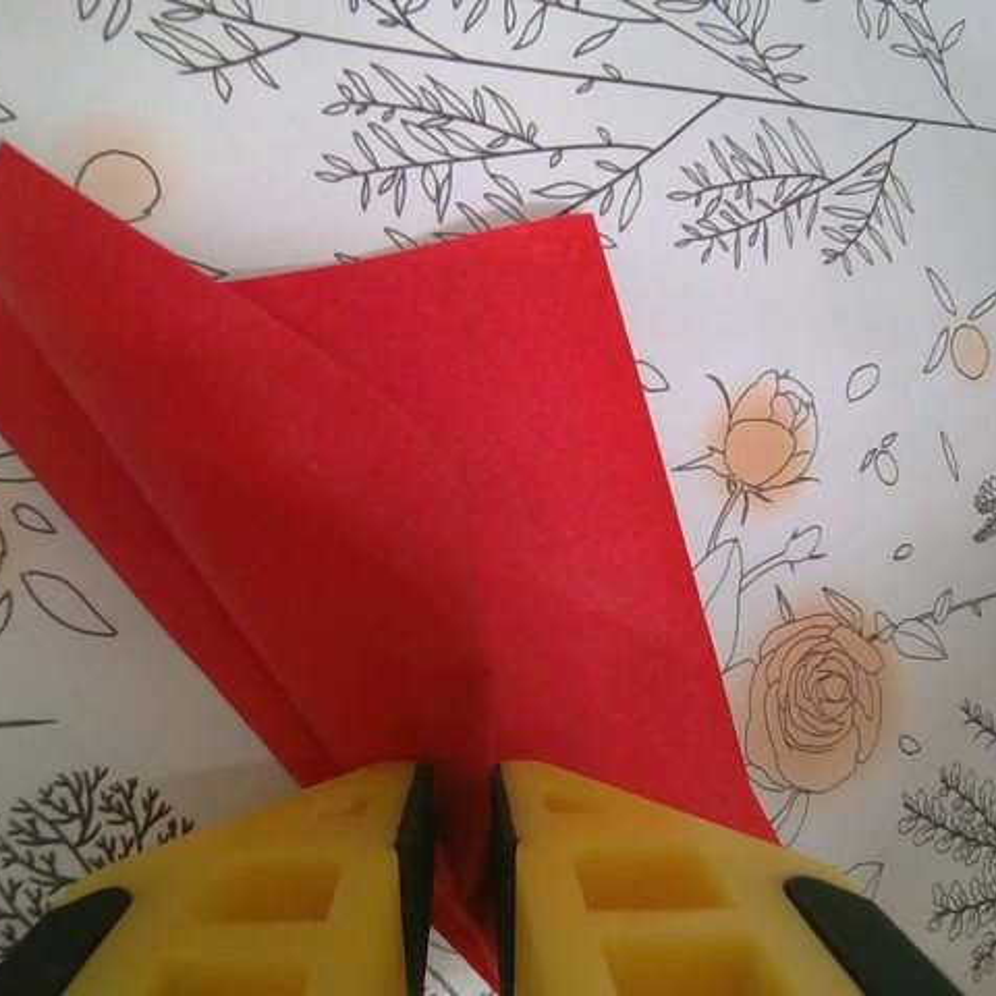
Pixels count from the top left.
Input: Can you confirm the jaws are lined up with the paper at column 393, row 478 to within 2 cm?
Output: no
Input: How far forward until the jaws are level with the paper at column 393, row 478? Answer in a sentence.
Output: In the pointing direction, the distance still to close between the jaws and the paper at column 393, row 478 is 1.1 cm.
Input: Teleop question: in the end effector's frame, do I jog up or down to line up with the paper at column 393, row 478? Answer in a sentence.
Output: To aim directly at the paper at column 393, row 478, the end effector must shift, in its own frame, up.
